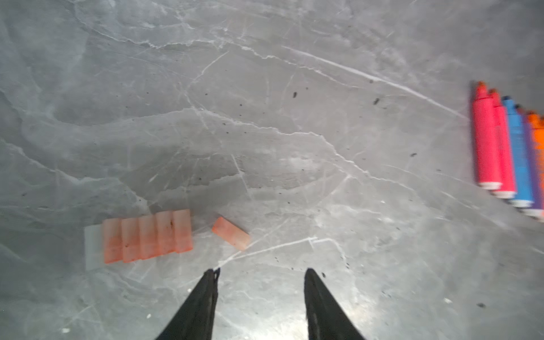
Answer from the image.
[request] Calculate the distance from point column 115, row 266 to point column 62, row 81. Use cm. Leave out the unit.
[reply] 19
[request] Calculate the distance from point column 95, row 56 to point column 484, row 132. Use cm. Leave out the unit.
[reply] 44
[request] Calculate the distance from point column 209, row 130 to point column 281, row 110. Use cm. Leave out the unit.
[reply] 8
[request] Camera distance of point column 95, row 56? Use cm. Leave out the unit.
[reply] 21
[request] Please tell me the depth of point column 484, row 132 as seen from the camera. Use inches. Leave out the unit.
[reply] 8
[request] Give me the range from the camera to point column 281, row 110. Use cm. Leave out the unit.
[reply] 21
